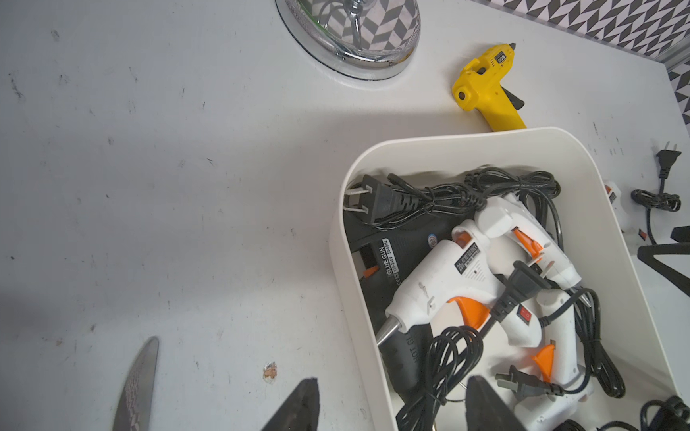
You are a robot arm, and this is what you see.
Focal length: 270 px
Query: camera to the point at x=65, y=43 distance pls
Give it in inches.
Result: About 8.6 in
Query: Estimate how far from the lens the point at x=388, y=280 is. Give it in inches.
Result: About 7.8 in
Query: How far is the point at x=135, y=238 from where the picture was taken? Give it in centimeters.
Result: About 19.5 cm
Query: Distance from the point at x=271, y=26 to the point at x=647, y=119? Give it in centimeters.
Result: About 66.8 cm
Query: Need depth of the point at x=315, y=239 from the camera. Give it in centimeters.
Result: About 22.5 cm
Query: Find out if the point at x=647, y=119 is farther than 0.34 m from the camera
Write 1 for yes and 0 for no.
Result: 1
